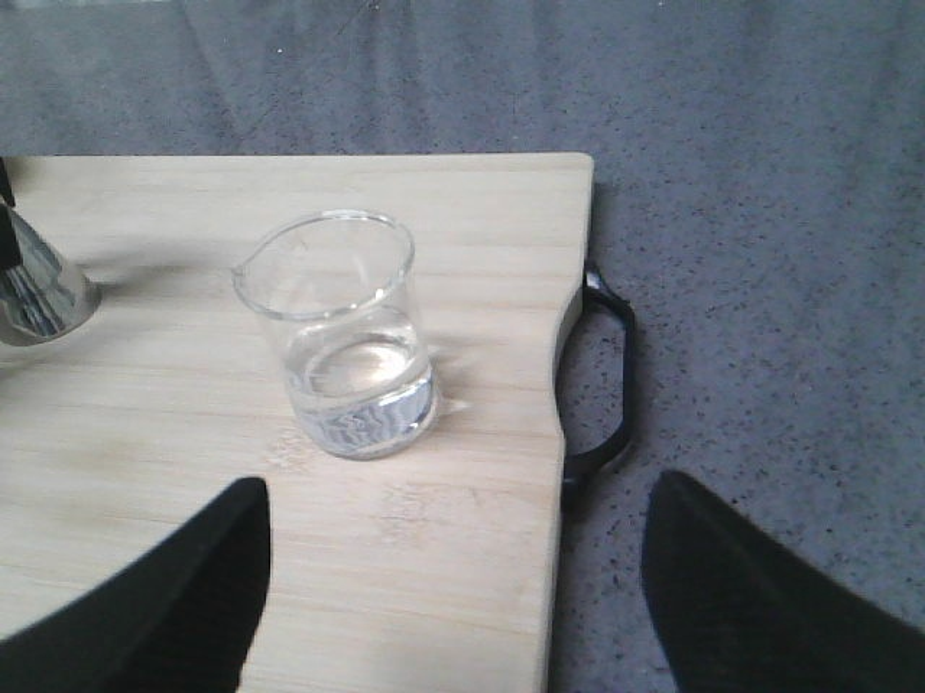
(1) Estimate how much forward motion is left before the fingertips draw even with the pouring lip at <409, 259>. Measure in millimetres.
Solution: about 83 mm
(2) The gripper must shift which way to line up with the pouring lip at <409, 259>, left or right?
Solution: left
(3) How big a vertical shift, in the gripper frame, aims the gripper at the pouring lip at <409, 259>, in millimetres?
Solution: 23 mm up
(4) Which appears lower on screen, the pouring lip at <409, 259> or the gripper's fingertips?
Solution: the gripper's fingertips
